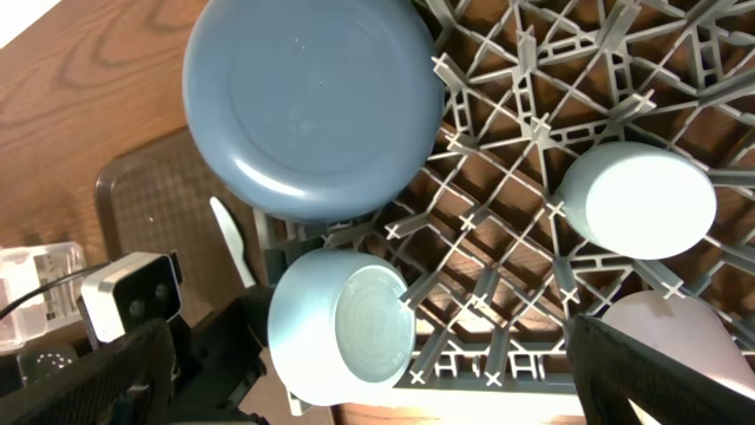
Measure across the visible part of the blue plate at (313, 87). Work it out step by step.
Physical size ≈ 17.3 cm
Edge pixels: (186, 110), (441, 110)
Size in pixels = 441 − 186 = 255 px
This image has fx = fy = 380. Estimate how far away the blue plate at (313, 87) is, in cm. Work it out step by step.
Distance from the camera = focal length × physical size / size in pixels = 380 × 17.3 / 255 = 25.8 cm
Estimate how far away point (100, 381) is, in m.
0.069
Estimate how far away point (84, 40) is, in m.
0.516
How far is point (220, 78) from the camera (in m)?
0.243
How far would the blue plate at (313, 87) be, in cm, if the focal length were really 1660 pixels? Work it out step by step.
Distance from the camera = focal length × physical size / size in pixels = 1660 × 17.3 / 255 = 112.6 cm
